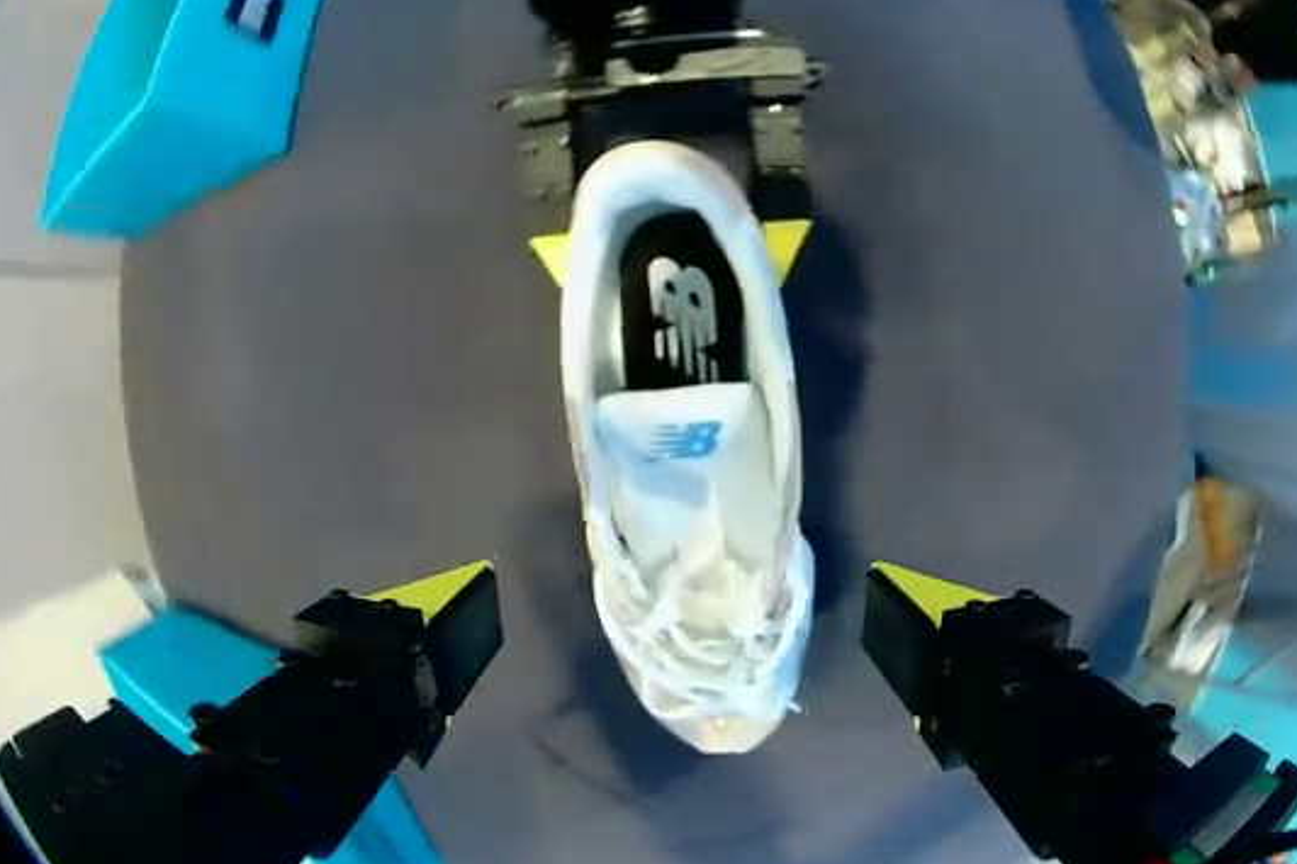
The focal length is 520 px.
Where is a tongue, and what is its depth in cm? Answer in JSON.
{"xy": [692, 480], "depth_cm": 16.8}
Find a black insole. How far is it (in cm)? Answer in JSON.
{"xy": [680, 303], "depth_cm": 22.4}
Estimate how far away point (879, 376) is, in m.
0.256
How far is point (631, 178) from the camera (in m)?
0.144
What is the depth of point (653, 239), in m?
0.222
